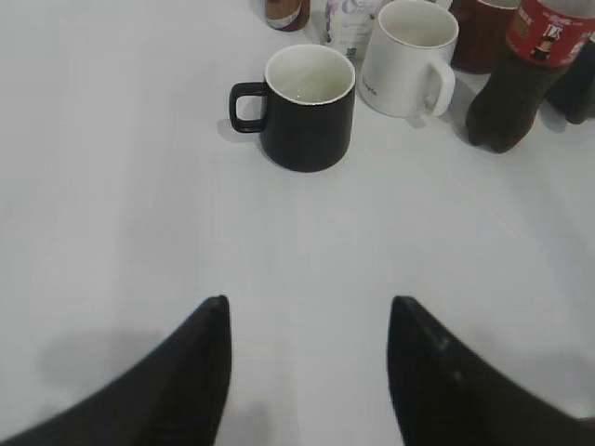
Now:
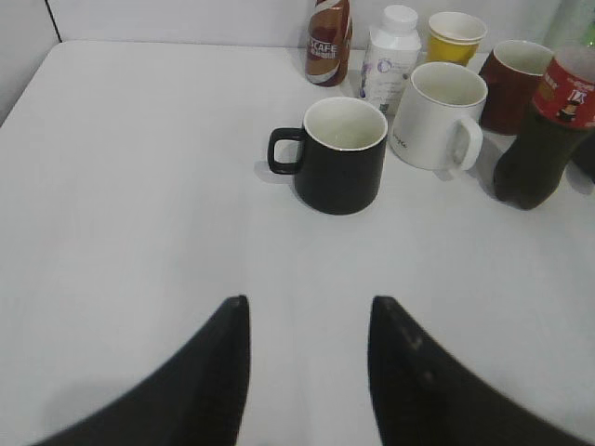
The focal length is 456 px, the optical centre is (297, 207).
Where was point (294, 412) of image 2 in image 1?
[275, 380]
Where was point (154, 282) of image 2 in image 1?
[119, 258]
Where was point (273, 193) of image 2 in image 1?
[239, 154]
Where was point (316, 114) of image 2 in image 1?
[279, 66]
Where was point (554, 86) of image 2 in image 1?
[529, 22]
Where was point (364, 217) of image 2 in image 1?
[336, 174]
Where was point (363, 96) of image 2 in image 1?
[328, 40]
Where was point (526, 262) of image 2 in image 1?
[501, 208]
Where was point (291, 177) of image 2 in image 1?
[256, 135]
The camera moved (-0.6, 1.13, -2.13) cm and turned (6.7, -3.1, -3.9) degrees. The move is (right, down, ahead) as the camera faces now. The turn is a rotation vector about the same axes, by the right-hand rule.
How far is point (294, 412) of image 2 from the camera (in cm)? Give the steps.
Match in image 1: (275, 380)
Lens distortion: small
With the camera's turn undone = (275, 380) rotated by (-6.7, 3.1, 3.9) degrees = (285, 443)
Disparity in y = 443 − 412 = 31 px
Pixels from centre = 443 − 207 = 236 px
Depth = (focal length × move down − pixels from centre × move ahead) ÷ disparity = (456 × 1.13 − 236 × (-2.13)) ÷ 31 = (515.28 − (-502.68)) ÷ 31 = 1017.96 ÷ 31 = 32.8 cm
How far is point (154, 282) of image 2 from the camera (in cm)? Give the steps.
Match in image 1: (119, 258)
Lens distortion: small
With the camera's turn undone = (119, 258) rotated by (-6.7, 3.1, 3.9) degrees = (139, 300)
Disparity in y = 300 − 282 = 18 px
Pixels from centre = 300 − 207 = 93 px
Depth = (focal length × move down − pixels from centre × move ahead) ÷ disparity = (456 × 1.13 − 93 × (-2.13)) ÷ 18 = (515.28 − (-198.09)) ÷ 18 = 713.37 ÷ 18 = 39.6 cm
